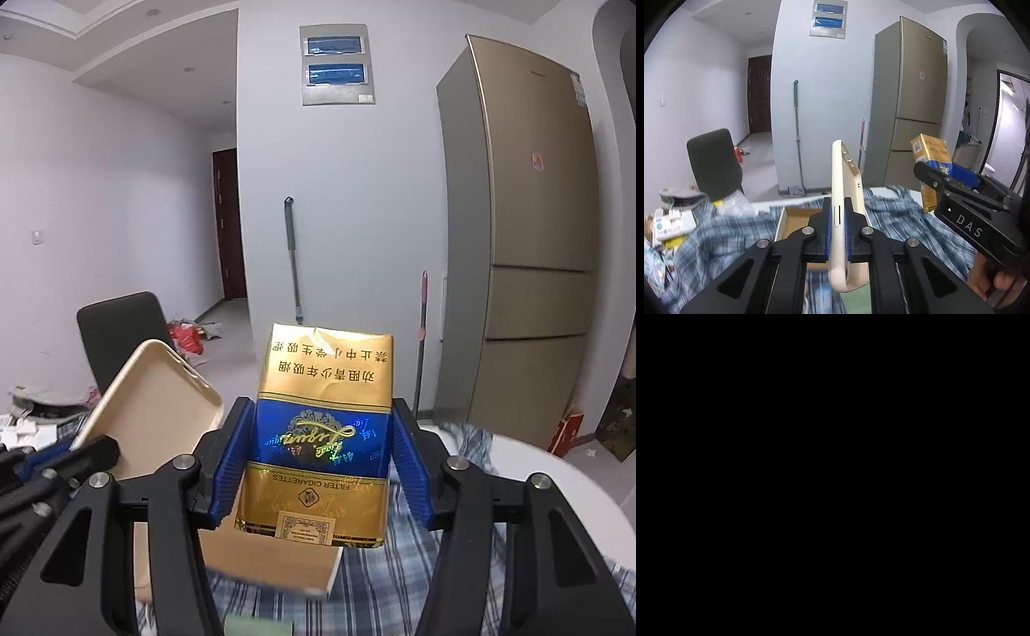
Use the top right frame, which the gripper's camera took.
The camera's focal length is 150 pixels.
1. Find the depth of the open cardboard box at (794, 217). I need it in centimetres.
I'd estimate 40.7 centimetres.
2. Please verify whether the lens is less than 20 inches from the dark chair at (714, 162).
no
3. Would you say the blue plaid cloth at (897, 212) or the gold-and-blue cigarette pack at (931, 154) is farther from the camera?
My answer is the blue plaid cloth.
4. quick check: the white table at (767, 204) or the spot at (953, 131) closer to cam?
I'd say the white table at (767, 204).
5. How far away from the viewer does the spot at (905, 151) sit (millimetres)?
About 1076 millimetres from the camera.
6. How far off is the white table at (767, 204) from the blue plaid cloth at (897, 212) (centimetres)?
It's about 43.2 centimetres.
